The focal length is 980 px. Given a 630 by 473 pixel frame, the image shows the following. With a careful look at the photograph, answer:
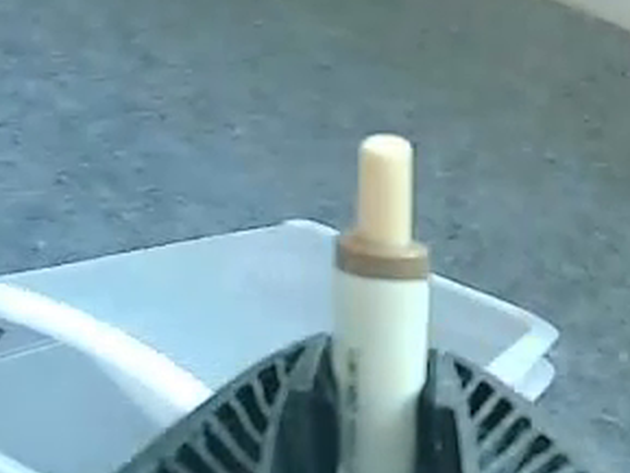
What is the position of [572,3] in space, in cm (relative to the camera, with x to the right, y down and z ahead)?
(15.6, -14.2, 57.9)

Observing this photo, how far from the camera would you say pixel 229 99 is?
50.5 centimetres

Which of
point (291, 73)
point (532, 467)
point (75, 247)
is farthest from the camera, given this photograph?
point (291, 73)

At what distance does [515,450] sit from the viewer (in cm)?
10.5

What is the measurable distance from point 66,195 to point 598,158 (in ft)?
0.814

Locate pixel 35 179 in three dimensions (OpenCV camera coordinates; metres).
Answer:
(-0.124, -0.026, 0.459)

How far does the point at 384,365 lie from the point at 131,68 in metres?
0.429

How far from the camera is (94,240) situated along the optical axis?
427mm

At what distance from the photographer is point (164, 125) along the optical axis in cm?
48.8

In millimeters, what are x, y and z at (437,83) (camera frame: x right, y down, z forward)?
(64, -81, 515)

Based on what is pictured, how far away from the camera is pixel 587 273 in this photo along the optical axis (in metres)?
0.410

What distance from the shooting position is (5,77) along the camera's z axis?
52.1 centimetres

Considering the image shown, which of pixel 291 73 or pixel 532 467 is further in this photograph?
pixel 291 73

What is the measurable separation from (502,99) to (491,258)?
0.121 meters

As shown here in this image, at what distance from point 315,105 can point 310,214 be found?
3.29 inches

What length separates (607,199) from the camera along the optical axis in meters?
0.446

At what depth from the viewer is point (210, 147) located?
0.475 m

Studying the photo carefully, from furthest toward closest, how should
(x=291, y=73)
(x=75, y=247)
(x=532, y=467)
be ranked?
(x=291, y=73), (x=75, y=247), (x=532, y=467)

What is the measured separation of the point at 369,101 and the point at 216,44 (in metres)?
0.097

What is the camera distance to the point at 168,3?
1.891ft

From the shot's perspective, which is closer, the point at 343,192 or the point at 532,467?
the point at 532,467

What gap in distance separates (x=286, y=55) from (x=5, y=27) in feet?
0.504

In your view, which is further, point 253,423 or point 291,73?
point 291,73
